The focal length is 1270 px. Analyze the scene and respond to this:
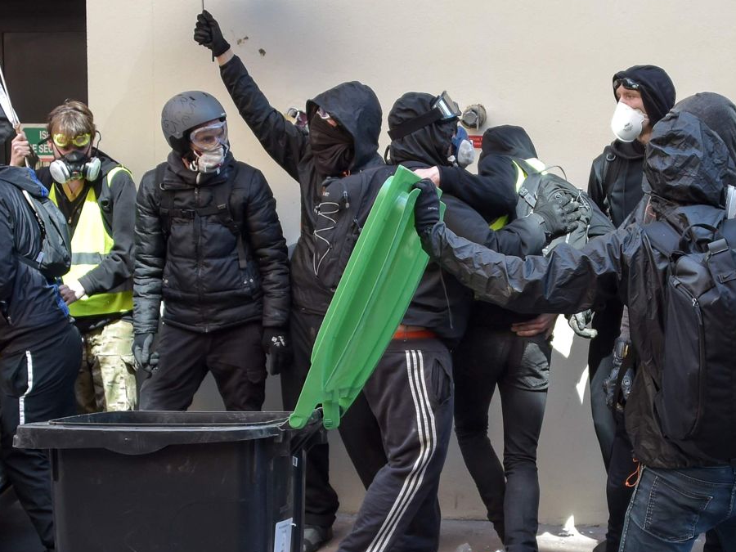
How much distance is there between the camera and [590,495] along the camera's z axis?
6165 mm

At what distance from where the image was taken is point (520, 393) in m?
5.28

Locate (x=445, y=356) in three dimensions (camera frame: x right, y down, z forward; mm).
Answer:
(307, 318, 5019)

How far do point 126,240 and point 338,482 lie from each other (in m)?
1.59

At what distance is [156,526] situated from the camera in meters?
3.53

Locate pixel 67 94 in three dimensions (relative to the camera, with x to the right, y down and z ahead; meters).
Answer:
(-1.66, -1.01, 7.35)

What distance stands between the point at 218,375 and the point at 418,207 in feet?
7.84

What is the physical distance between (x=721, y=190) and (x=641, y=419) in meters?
0.69

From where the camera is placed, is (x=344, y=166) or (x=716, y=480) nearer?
(x=716, y=480)

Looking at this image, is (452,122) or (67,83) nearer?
(452,122)

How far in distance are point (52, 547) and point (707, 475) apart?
3081mm

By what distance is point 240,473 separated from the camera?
3486 mm

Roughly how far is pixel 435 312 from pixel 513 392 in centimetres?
59

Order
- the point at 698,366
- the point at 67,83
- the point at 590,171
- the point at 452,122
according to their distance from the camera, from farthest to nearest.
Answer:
the point at 67,83
the point at 590,171
the point at 452,122
the point at 698,366

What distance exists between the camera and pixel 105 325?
6297 mm

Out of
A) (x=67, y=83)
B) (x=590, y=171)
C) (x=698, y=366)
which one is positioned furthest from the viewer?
(x=67, y=83)

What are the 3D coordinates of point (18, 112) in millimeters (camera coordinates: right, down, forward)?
(-1939, -909, 7400)

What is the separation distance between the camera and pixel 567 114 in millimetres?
6072

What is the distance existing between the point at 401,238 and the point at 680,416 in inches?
39.6

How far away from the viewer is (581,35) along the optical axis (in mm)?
6048

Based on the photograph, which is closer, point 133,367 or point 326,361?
point 326,361

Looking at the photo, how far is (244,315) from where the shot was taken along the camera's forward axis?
18.6 feet

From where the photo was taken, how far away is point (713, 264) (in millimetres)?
3339
